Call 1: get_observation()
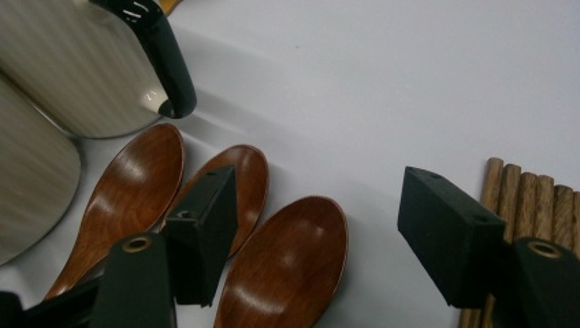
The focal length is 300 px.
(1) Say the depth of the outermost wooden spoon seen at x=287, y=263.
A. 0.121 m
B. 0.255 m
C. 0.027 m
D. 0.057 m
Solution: A. 0.121 m
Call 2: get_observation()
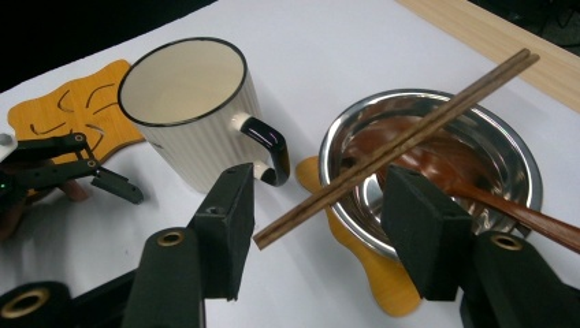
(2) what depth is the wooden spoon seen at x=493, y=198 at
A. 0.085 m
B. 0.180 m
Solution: B. 0.180 m
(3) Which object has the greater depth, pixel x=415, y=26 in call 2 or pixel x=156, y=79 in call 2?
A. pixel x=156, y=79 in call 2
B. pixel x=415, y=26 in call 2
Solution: B. pixel x=415, y=26 in call 2
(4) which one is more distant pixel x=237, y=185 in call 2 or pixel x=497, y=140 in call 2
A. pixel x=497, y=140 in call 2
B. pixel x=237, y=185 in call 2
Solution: A. pixel x=497, y=140 in call 2
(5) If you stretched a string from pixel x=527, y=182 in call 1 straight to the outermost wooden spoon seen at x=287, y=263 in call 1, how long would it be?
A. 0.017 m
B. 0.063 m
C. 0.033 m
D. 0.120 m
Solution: D. 0.120 m
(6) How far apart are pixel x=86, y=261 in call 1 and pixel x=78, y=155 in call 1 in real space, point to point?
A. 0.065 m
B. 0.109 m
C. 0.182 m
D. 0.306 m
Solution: A. 0.065 m
